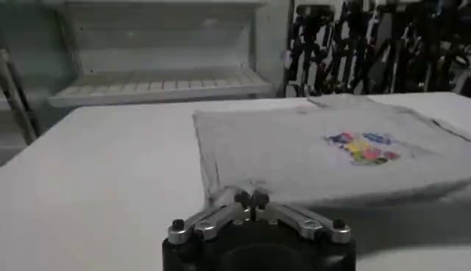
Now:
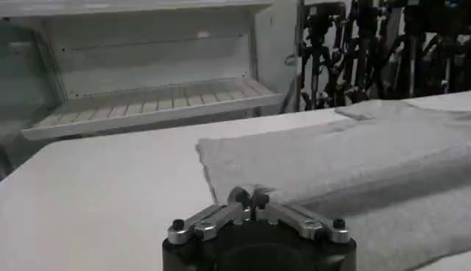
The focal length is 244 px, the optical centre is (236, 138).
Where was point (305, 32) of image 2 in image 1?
[300, 29]
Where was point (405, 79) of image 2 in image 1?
[386, 79]
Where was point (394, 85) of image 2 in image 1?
[378, 84]
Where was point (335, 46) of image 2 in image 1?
[323, 44]
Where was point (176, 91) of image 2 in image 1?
[181, 74]
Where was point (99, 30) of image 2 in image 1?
[115, 14]
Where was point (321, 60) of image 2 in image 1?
[312, 56]
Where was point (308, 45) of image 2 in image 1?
[302, 41]
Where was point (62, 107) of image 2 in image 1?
[78, 80]
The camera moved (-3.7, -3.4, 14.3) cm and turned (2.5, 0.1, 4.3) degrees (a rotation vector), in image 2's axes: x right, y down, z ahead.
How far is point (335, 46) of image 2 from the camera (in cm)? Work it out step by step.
Same point in image 1: (323, 44)
Lens distortion: small
With the camera's turn undone = (323, 44) rotated by (-2.5, -0.1, -4.3) degrees = (314, 50)
Shift in x = 314 − 335 = -21 px
Pixels from centre = 314 − 236 = 78 px
Depth = (focal length × move right − pixels from centre × move ahead) / shift = (244 × (-3.7) − 78 × 14.3) / (-21) = (-902.8 − 1115.4) / (-21) = -2018.2 / (-21) = 96.1 cm
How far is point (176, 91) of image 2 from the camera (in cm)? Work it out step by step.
Same point in image 1: (181, 74)
Lens distortion: small
With the camera's turn undone = (181, 74) rotated by (-2.5, -0.1, -4.3) degrees = (177, 89)
Shift in y = 89 − 91 = -2 px, too small to triangulate
Estimated depth ≈ 110.7 cm
